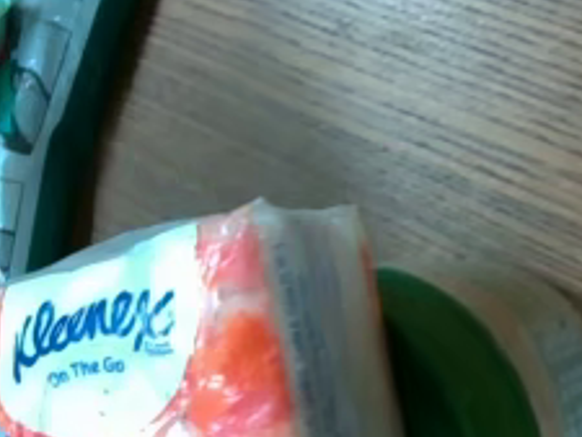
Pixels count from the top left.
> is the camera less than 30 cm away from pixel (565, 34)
Yes.
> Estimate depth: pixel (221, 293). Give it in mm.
Around 100 mm.
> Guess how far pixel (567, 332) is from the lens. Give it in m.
Around 0.166 m.
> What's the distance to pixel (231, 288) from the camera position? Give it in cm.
Around 9.9 cm.
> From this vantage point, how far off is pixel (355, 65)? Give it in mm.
Around 217 mm.
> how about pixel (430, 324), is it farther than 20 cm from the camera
No.
